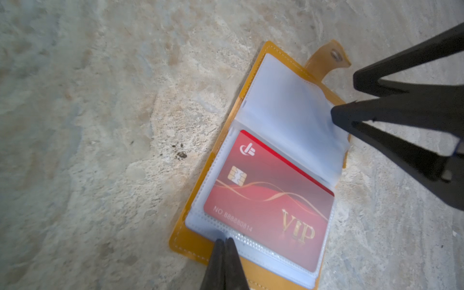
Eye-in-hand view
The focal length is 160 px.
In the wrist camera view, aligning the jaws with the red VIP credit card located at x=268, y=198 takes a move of 30 mm to the right and 17 mm up.
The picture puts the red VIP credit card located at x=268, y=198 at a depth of 105 mm.
